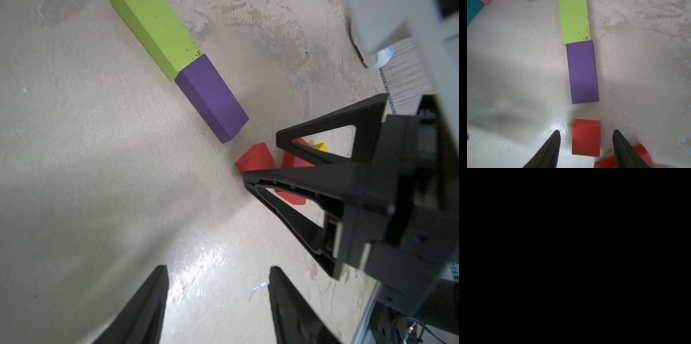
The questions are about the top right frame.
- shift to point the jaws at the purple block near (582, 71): left: 1cm and up: 5cm
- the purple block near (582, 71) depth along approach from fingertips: 3cm
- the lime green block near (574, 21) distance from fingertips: 11cm
